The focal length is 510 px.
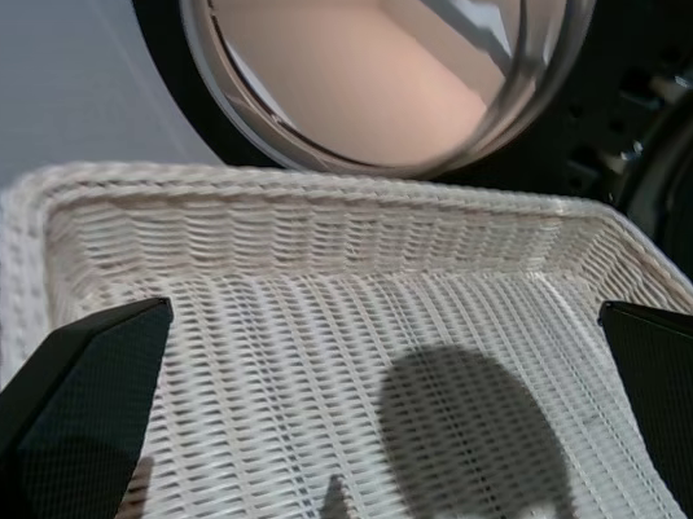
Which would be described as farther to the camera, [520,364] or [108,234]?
[520,364]

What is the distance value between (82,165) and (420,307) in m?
0.222

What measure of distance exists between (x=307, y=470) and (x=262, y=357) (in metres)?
0.062

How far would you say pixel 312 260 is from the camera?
32.0 centimetres

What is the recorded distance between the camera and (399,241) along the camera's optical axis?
349 mm

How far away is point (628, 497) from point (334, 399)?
0.205 meters

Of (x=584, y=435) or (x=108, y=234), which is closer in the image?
(x=108, y=234)

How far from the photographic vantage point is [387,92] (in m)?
0.408

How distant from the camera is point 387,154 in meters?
0.432

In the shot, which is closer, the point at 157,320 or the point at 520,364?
the point at 157,320

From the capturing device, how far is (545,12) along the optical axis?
335 mm

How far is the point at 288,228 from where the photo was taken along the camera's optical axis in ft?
0.975

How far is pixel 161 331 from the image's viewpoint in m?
0.099

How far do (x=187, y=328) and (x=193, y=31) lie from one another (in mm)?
217

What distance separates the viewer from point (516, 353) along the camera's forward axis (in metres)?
0.360

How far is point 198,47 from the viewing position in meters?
0.360

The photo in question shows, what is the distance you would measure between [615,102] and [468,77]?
4.16 inches

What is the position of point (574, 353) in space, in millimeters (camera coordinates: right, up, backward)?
(173, -72, -389)

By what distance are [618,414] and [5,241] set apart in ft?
1.279

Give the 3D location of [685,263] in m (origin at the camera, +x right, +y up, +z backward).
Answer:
(0.284, -0.003, -0.431)

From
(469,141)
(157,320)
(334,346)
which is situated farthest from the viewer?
(469,141)

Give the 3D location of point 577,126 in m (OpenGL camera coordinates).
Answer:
(0.173, 0.100, -0.387)

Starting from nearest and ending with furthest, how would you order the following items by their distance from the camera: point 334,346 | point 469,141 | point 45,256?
point 45,256 → point 334,346 → point 469,141
